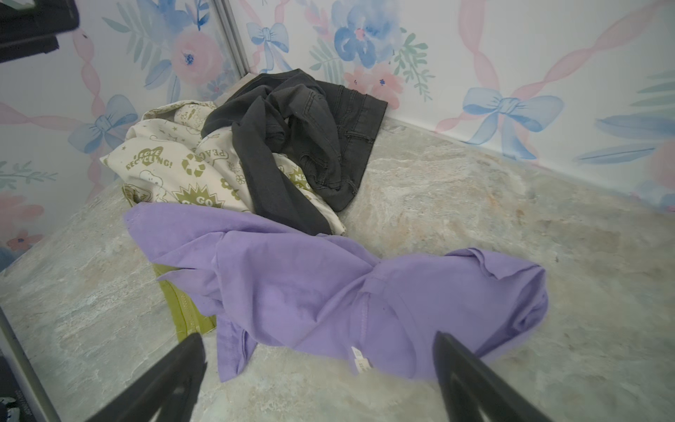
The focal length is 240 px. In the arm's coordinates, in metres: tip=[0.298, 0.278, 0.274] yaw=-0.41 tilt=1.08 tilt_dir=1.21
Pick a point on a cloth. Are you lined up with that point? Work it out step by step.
Cloth: at (329, 132)
Where the gripper would land if lowered vertically: (336, 374)
Gap right in the image ≈ 0.006 m (measured in the arm's xy plane; from this camera angle, the point appears left of the landing spot)
Gap up in the image ≈ 0.338 m
Image right, in the arm's axes = (cos(yaw), sin(yaw)) = (cos(-0.41), sin(-0.41)) = (0.917, -0.399)
Image up, in the arm's axes = (-sin(yaw), cos(yaw)) = (0.399, 0.917)
Move = gap right · image right + gap up · image up = 0.006 · (0.917, -0.399) + 0.338 · (0.399, 0.917) = (0.140, 0.308) m
New position = tip + move = (0.298, 0.278) + (0.140, 0.308) = (0.438, 0.586) m
Length of the move = √(0.140² + 0.308²) = 0.338 m
Lined up (within 0.02 m)? 0.338 ≥ 0.02, so no
